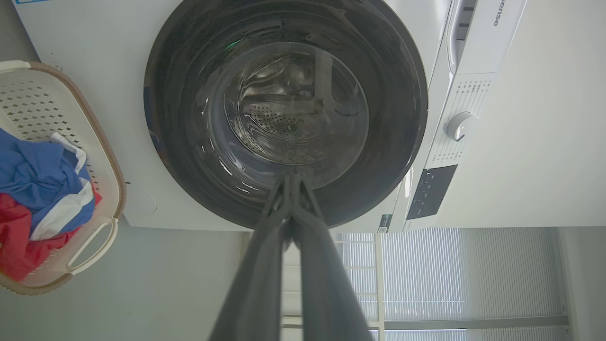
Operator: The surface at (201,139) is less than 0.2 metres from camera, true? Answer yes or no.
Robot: No
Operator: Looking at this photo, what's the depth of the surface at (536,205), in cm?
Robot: 60.8
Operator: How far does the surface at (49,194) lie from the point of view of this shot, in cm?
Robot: 33.8
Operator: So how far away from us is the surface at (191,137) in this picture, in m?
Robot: 0.436
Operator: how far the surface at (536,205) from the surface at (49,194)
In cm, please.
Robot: 107.0
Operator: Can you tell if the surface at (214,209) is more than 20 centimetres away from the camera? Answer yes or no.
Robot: Yes
